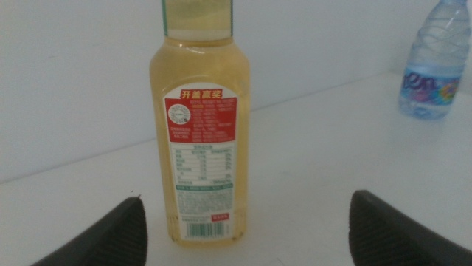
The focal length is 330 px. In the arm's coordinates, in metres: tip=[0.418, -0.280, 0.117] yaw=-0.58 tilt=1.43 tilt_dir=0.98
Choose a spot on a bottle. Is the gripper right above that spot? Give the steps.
Bottle: at (439, 47)
Spot straight below the gripper: below the picture
Gap right in the picture: about 0.235 m
Gap up in the picture: about 0.300 m
Picture right, in the arm's axes = (cos(yaw), sin(yaw)) = (cos(-0.58), sin(-0.58)) = (0.836, -0.548)
Picture up, in the arm's axes = (-sin(yaw), cos(yaw)) = (0.548, 0.836)
Move = gap right * picture right + gap up * picture up = 0.235 * (0.836, -0.548) + 0.300 * (0.548, 0.836) = (0.361, 0.122) m
New position = tip + move = (0.418, -0.280) + (0.361, 0.122) = (0.779, -0.158) m
Distance to move = sqrt(0.361^2 + 0.122^2) = 0.381 m
Lined up (within 0.02 m)? 0.381 >= 0.02, so no
